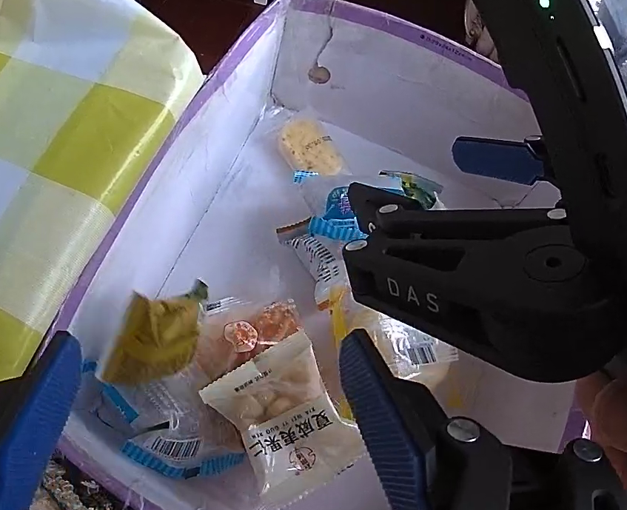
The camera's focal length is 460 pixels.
### What's farther from the viewpoint: the point at (149, 178) or the point at (428, 85)?
Comparing how far the point at (149, 178) and the point at (428, 85) are from the camera, the farther is the point at (428, 85).

### Could you check if the point at (124, 8) is closer to the camera than 17 inches?
yes

### From this vantage point, how far off is the point at (547, 457)?
The distance between the lens and the point at (547, 457) is 3.2 inches.

### The point at (487, 285) nearer to the lens than the point at (315, 38)?
yes

### What's the range from the camera to the point at (517, 80)?
The camera's distance to the point at (517, 80) comes out to 3.2 inches.

### How far is it from the point at (124, 8) over to the point at (315, 38)?
In the real scene, the point at (124, 8) and the point at (315, 38) are separated by 6.1 inches, point to point.

